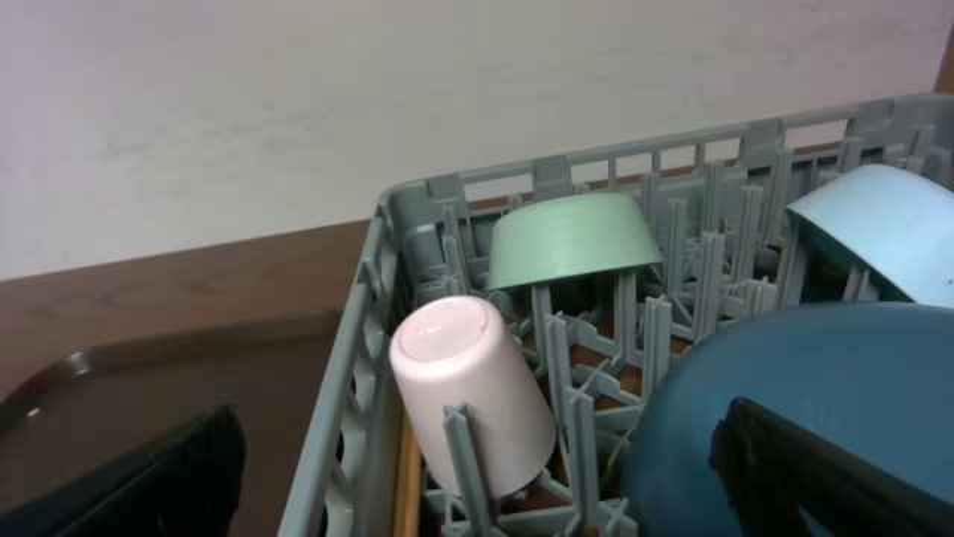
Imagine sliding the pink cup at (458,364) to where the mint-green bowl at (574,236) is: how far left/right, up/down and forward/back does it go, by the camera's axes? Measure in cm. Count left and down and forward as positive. (-6.6, -6.1, 7.3)
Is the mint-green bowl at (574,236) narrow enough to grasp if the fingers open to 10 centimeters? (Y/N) Y
